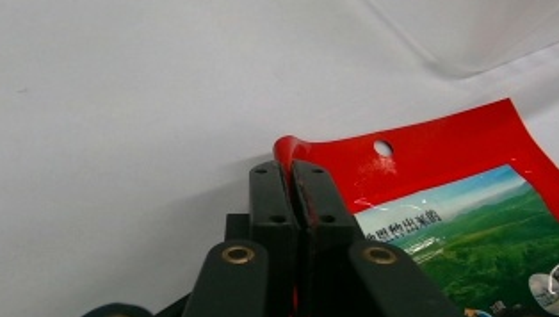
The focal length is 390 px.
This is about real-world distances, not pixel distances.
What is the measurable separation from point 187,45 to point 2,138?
7.5 centimetres

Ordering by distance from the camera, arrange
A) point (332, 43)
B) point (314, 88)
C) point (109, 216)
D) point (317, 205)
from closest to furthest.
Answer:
1. point (317, 205)
2. point (109, 216)
3. point (314, 88)
4. point (332, 43)

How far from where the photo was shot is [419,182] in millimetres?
141

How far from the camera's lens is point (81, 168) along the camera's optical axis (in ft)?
0.358

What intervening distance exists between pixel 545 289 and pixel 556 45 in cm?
19.0

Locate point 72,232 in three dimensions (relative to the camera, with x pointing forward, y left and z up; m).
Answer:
(0.098, 0.056, -0.020)

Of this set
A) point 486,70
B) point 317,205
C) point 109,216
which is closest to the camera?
point 317,205

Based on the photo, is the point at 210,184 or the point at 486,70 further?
the point at 486,70

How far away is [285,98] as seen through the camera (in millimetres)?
152

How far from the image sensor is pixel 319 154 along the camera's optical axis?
0.132 meters

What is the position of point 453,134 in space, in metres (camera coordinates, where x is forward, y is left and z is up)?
(0.170, -0.073, 0.010)

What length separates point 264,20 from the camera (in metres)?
0.176

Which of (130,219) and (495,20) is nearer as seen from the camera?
(130,219)

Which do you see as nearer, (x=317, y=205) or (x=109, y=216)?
(x=317, y=205)

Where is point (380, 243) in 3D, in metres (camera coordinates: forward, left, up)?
(0.075, -0.019, -0.016)

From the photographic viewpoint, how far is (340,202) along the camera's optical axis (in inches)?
3.33

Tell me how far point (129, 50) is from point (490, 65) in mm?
170

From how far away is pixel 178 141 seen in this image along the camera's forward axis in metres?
0.125

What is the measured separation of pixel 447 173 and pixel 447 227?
29 mm

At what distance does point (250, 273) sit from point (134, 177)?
6.4 cm

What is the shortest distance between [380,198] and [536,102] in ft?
0.426

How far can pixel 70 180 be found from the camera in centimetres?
10.6

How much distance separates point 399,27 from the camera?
0.198 m
